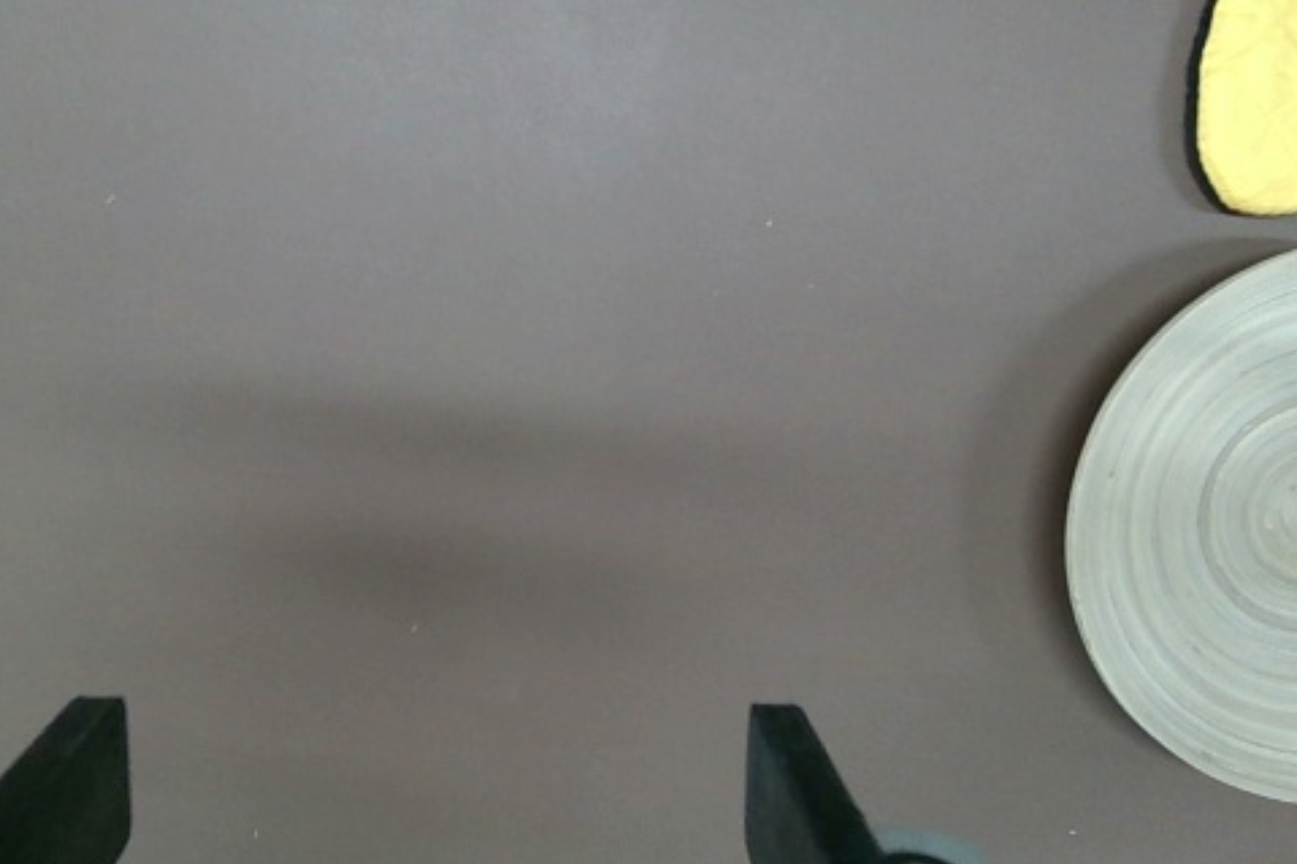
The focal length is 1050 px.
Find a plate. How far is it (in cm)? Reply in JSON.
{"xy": [1225, 450], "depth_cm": 54.5}
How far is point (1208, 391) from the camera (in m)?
0.545
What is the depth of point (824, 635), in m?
0.571
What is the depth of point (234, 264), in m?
0.548
